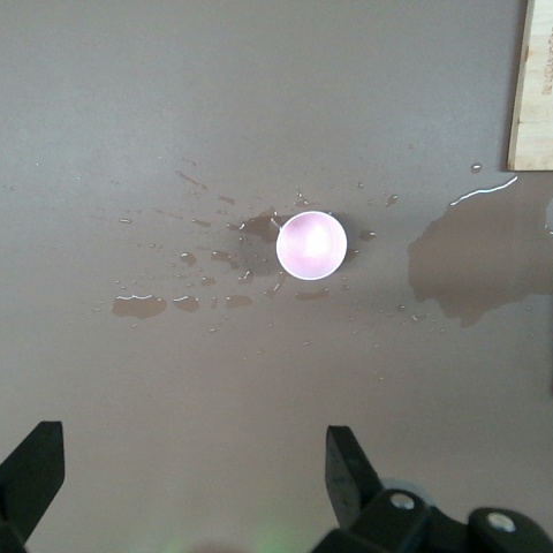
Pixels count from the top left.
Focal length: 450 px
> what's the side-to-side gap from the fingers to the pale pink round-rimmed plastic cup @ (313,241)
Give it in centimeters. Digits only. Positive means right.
+11.6
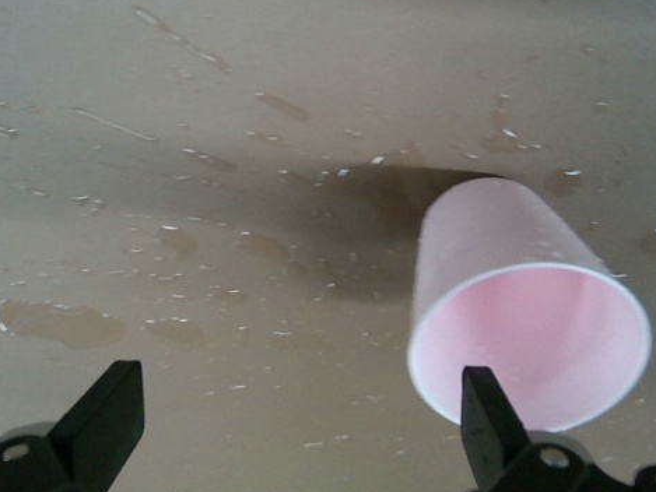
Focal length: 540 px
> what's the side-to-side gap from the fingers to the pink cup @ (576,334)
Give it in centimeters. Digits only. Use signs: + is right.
+10.1
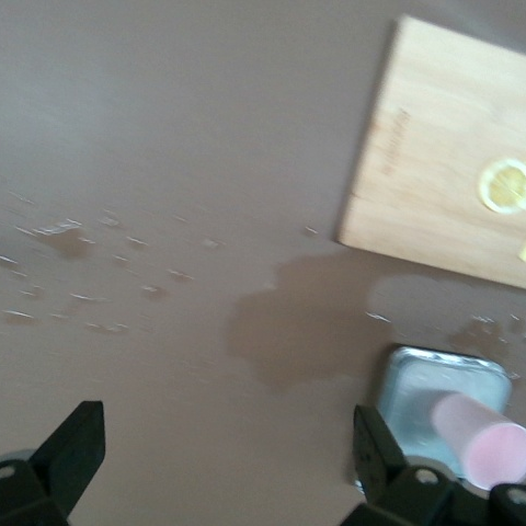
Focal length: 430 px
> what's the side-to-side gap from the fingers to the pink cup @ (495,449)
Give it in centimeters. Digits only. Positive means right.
+24.8
